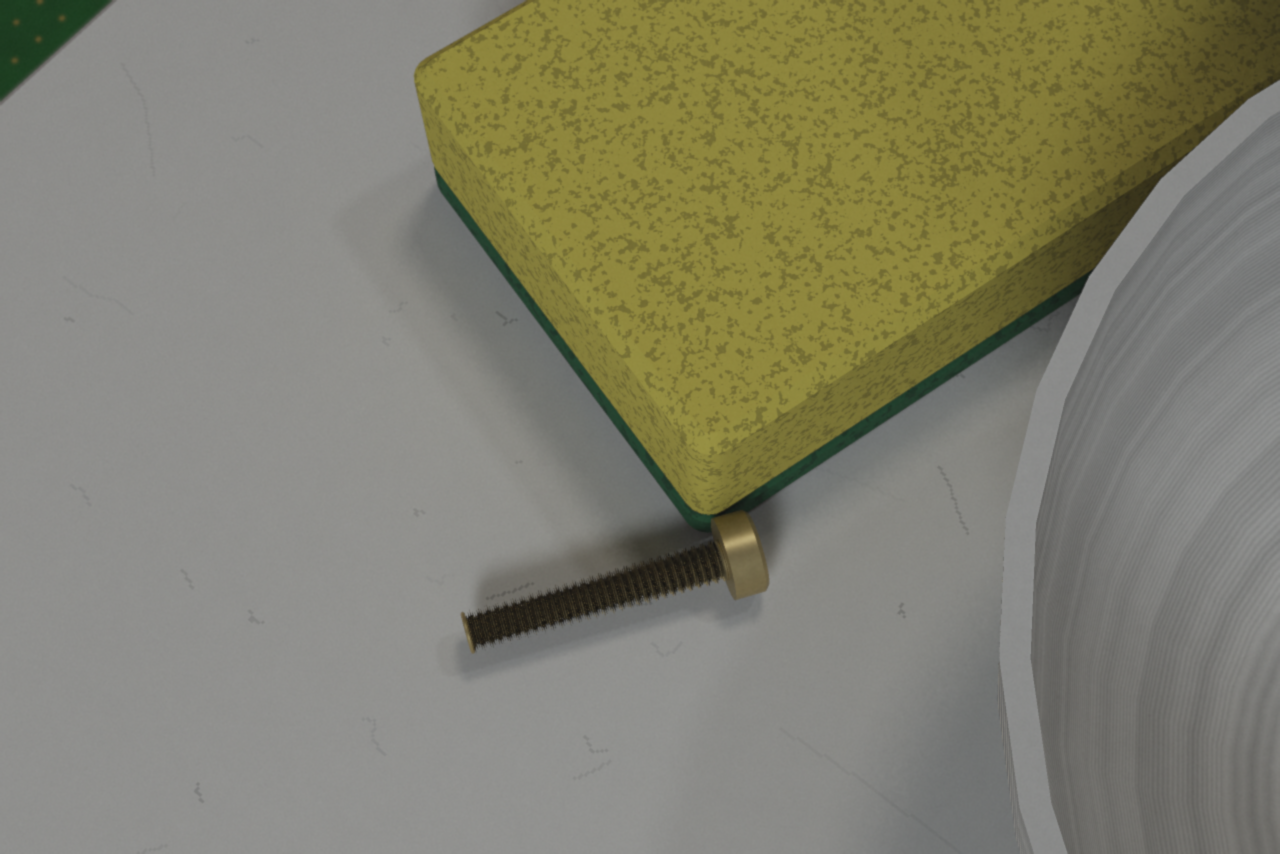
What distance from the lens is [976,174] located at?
256 mm

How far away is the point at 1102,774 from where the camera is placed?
0.747ft

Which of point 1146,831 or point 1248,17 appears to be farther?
point 1248,17

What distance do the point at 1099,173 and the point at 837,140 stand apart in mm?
34

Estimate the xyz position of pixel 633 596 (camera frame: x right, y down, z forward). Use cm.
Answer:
(-0.1, 2.2, 25.8)

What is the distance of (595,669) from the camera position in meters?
0.26

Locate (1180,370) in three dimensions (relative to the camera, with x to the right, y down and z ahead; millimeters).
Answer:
(65, -7, 235)

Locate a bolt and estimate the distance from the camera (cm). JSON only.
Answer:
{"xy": [661, 576], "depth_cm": 25.9}

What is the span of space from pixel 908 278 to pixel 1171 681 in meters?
0.06

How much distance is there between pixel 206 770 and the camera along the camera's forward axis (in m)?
0.26

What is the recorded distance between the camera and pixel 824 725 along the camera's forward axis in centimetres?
25.8

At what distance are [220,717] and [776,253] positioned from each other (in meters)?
0.10

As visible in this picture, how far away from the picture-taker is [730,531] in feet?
0.84

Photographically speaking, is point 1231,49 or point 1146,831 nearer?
point 1146,831

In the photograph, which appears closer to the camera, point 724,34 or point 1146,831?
point 1146,831

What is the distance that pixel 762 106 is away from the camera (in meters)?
0.26

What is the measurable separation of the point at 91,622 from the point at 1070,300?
14.5 centimetres

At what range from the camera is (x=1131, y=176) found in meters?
0.26
